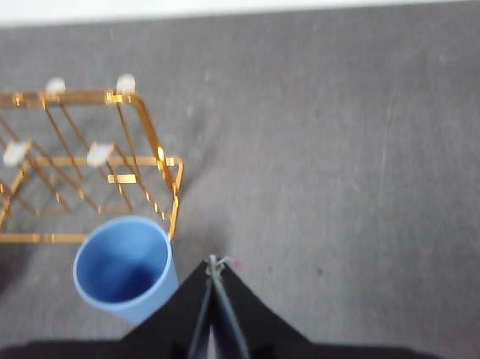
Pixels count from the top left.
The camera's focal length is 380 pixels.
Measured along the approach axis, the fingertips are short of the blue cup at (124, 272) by 22.1 centimetres.
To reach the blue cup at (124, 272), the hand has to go left.
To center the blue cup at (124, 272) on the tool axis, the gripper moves 9.4 centimetres to the left and 14.2 centimetres down.
